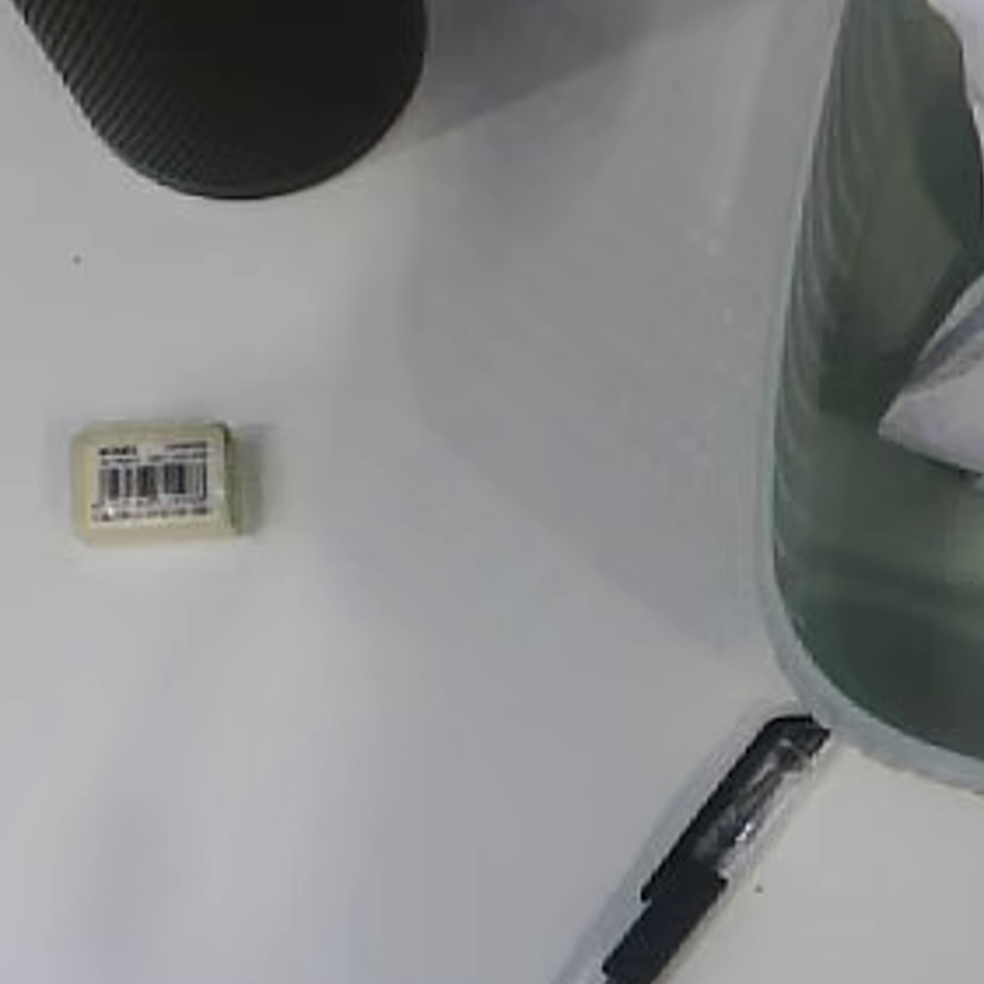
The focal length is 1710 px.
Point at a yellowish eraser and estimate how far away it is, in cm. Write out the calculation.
Position in the image: (148, 477)
Endpoints: (75, 484), (236, 484)
Apparent span = 236 - 75 = 161 px
Real span ~ 3.4 cm
Depth = focal length * real span / apparent span = 1710 * 3.4 / 161 = 36.1 cm
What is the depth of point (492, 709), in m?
0.360
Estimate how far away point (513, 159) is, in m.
0.373
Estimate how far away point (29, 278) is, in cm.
37.5
